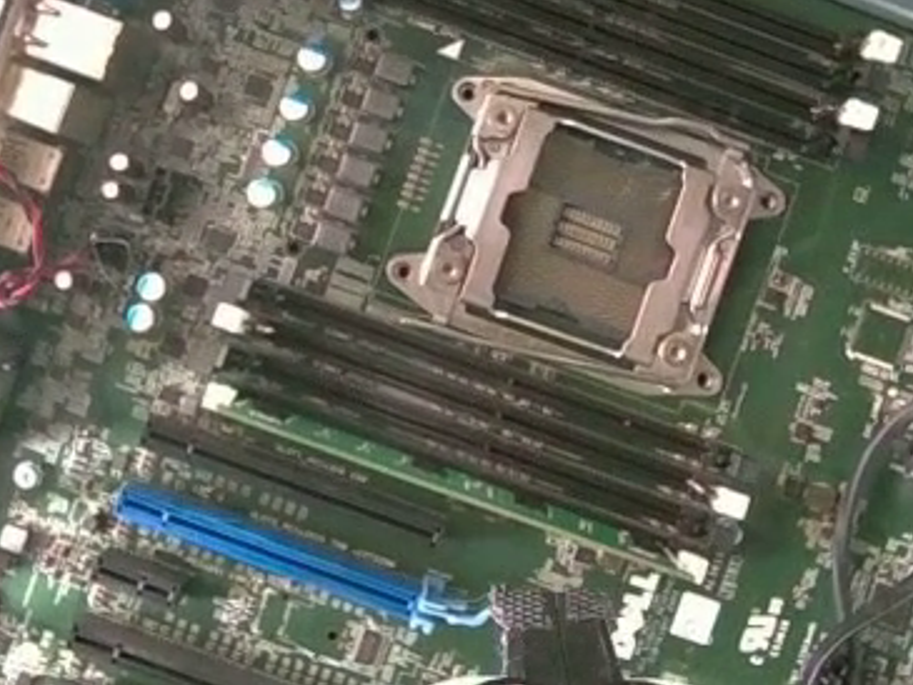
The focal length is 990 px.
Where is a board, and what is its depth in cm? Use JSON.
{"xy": [871, 293], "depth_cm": 29.4}
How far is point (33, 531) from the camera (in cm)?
28.8
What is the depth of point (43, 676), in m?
0.287
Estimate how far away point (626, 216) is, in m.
0.291
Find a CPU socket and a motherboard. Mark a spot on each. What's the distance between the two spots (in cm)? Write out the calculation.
CPU socket: at (594, 221), depth: about 29.1 cm
Motherboard: at (521, 243), depth: about 28.9 cm
Offset across the image: about 2.2 cm
Depth offset = 29.1 - 28.9 = 0.2 cm
Distance = sqrt(offset across the image^2 + depth offset^2) = sqrt(2.2^2 + 0.2^2) = 2.2 cm
